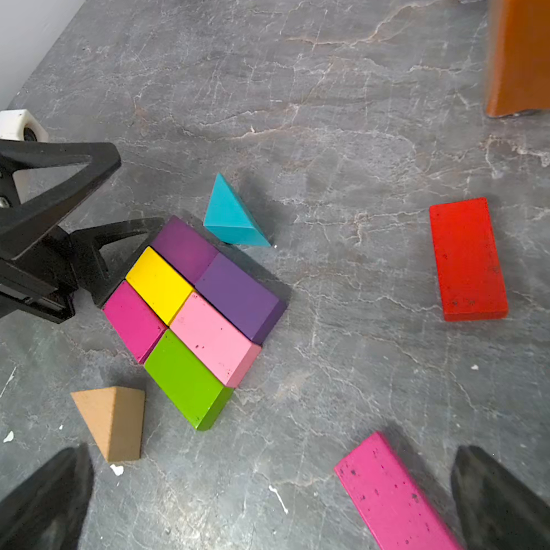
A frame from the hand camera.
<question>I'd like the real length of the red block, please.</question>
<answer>62 mm</answer>
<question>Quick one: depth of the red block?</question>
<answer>204 mm</answer>
